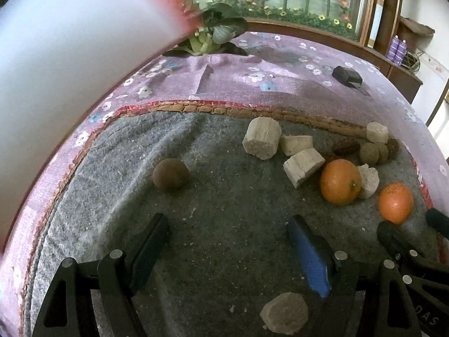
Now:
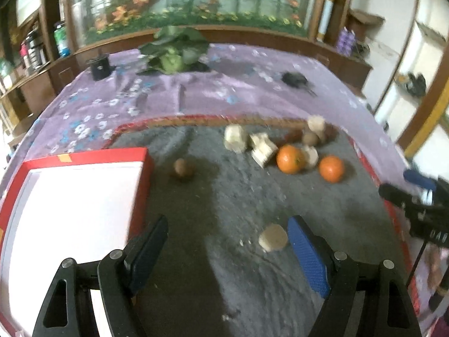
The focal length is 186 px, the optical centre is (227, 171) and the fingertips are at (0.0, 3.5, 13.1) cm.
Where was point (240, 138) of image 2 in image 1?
[270, 138]
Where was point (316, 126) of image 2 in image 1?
[377, 135]
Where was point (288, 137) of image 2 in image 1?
[340, 147]
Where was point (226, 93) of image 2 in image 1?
[262, 79]
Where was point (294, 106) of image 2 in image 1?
[346, 105]
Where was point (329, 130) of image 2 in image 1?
[391, 144]
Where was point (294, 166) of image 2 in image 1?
[345, 193]
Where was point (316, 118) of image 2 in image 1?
[377, 125]
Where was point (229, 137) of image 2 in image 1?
[254, 134]
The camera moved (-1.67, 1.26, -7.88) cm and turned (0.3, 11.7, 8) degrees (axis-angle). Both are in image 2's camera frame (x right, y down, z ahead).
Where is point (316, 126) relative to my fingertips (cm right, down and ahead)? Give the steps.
In image 1: (377, 135)
Lens distortion: too large to triangulate
Estimated depth ≈ 25.5 cm
Right of the camera ≈ 13.6 cm
Down from the camera ≈ -6.9 cm
Offset = (right, down, depth) − fingertips = (13.6, -6.9, 25.5) − (0.0, 3.5, 13.1) = (13.6, -10.4, 12.4) cm
If I closed now, would that point be between the fingertips? no
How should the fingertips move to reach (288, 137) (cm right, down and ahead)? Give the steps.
In image 1: (340, 147)
Lens distortion: too large to triangulate
Estimated depth ≈ 24.7 cm
Right of the camera ≈ 8.5 cm
Down from the camera ≈ -4.8 cm
Offset = (right, down, depth) − fingertips = (8.5, -4.8, 24.7) − (0.0, 3.5, 13.1) = (8.5, -8.3, 11.6) cm
If I closed now, would that point be between the fingertips? no
